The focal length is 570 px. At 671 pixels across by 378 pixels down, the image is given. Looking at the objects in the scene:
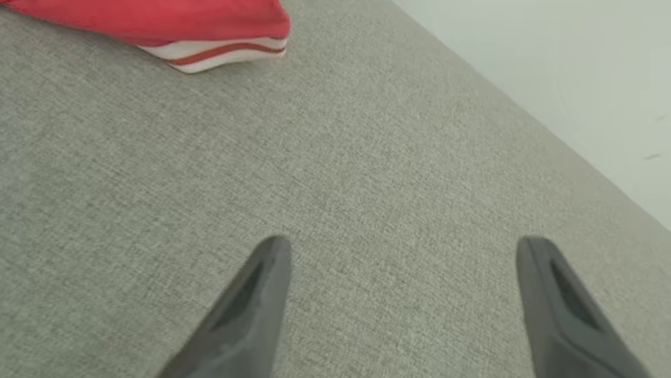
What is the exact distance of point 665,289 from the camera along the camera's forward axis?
341 millimetres

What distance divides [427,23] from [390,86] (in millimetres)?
308

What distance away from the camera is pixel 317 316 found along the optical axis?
7.45 inches

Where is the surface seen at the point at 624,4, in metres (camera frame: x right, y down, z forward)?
(0.276, -0.177, 0.520)

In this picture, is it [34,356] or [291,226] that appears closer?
[34,356]

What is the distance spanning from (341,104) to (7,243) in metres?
0.149

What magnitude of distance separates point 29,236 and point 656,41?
1.854ft

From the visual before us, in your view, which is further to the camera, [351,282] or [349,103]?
[349,103]

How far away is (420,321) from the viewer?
209mm

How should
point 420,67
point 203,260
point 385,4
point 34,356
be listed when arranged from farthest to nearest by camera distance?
point 385,4
point 420,67
point 203,260
point 34,356

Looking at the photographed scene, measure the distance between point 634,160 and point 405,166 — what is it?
46.0 centimetres

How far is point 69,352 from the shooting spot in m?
0.150

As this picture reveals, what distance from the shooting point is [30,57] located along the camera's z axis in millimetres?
193

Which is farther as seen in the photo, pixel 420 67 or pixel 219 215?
pixel 420 67

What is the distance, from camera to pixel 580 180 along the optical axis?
37.9 cm

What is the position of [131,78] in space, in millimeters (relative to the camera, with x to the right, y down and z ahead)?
(-71, -39, 209)

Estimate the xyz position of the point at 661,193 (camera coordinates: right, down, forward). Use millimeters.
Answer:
(375, 5, 623)

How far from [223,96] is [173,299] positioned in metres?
0.088

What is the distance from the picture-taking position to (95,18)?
196mm

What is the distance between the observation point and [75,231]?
0.548 feet

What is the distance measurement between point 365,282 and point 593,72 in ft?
1.527

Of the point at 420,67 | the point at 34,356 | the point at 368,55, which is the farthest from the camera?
the point at 420,67

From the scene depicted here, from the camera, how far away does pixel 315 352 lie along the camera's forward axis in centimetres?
18.2
